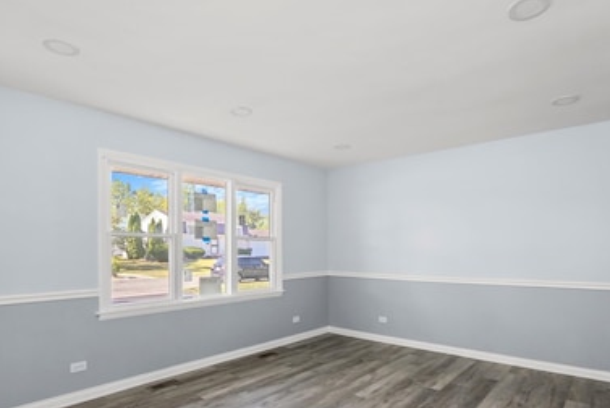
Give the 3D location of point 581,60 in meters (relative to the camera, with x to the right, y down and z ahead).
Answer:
(1.94, -0.98, 2.57)

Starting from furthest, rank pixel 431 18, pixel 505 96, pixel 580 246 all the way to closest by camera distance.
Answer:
pixel 580 246 > pixel 505 96 > pixel 431 18

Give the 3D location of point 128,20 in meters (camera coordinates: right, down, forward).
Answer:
(-0.98, -1.02, 2.30)

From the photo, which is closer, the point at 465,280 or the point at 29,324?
the point at 29,324

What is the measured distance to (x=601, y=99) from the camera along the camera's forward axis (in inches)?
126

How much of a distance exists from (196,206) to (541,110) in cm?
377

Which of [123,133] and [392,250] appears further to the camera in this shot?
[392,250]

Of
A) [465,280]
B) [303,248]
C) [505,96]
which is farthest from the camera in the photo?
[303,248]

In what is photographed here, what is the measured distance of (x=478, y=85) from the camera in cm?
300

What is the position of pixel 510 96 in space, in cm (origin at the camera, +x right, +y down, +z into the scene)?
(179, -91, 320)

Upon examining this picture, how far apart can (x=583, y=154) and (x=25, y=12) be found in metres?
4.81

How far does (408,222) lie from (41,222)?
409cm

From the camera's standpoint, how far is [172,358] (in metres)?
3.93

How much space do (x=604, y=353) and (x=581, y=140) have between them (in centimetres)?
225

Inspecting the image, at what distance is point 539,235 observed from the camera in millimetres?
4037

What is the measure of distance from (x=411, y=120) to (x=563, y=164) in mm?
1805

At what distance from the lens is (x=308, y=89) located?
318cm

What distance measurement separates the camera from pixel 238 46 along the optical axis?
254cm

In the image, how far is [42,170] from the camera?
335 centimetres

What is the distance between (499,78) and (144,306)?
381cm

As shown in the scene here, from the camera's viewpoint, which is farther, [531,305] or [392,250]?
[392,250]

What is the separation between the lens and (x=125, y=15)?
2.25 m

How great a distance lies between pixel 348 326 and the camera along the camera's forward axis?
5586 millimetres
